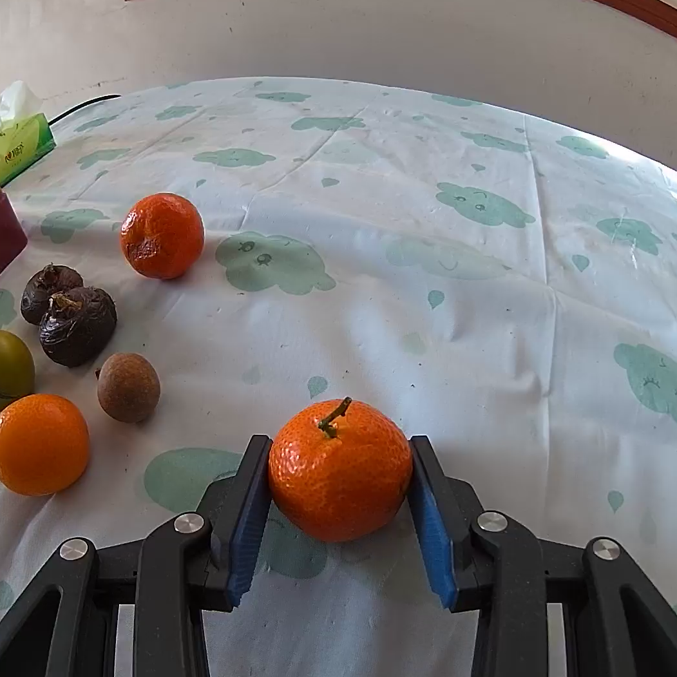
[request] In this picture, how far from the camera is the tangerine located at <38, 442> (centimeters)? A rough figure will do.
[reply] About 10 cm.
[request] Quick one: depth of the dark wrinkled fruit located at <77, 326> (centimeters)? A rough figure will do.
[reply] Its depth is about 14 cm.
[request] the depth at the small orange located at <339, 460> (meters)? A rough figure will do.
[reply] The camera is 0.09 m from the small orange located at <339, 460>.
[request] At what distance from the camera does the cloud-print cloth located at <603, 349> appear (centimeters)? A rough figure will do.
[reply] It's 15 cm away.
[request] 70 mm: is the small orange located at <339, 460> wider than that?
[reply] no
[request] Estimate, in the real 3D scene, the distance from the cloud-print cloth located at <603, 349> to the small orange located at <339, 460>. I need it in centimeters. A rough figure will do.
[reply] Somewhere around 14 cm.
